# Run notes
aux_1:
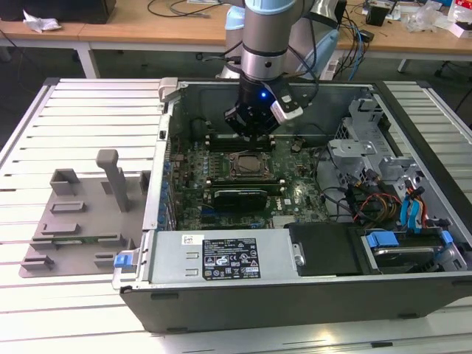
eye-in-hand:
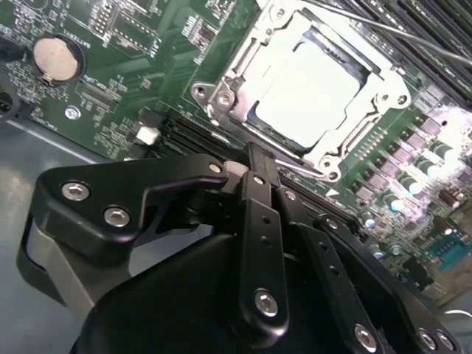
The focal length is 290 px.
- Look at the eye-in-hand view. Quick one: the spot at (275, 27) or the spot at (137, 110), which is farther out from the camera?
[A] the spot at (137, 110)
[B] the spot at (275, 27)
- A
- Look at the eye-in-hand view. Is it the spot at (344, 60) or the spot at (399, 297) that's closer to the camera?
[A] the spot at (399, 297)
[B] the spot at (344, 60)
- A
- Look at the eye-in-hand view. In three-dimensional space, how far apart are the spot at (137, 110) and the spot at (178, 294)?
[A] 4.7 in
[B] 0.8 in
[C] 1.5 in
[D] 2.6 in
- A
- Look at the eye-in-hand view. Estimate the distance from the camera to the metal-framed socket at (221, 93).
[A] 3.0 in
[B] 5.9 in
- B
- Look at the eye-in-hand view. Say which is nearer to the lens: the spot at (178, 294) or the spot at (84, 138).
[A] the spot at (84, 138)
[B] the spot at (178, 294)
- B
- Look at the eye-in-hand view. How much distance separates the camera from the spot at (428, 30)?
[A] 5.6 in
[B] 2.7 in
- A
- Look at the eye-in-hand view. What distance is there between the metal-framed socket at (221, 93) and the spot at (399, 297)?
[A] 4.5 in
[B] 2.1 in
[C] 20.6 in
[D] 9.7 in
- A
